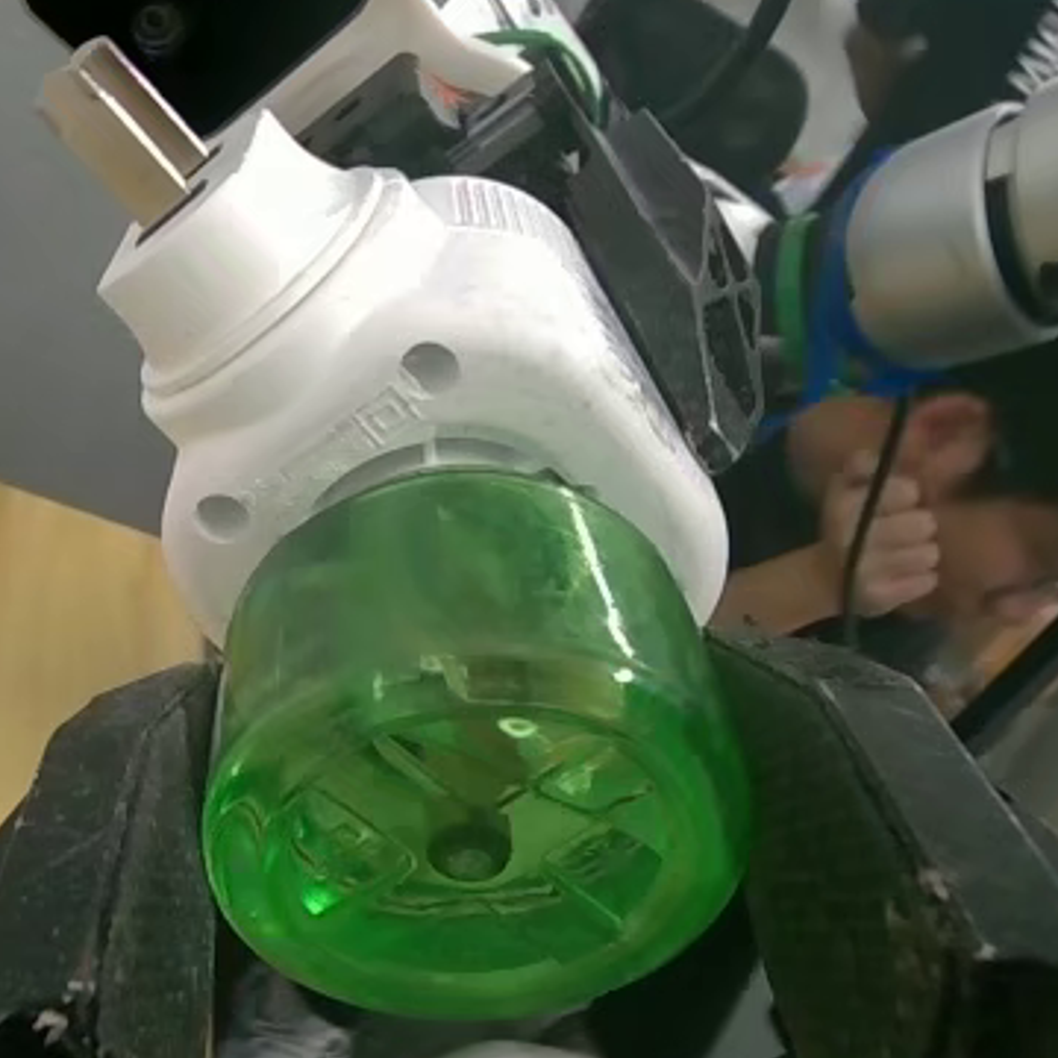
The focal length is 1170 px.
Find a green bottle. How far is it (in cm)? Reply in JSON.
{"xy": [462, 765], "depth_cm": 8.4}
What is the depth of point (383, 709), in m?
0.081
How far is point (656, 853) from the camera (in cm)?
8.8
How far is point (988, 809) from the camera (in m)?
0.068
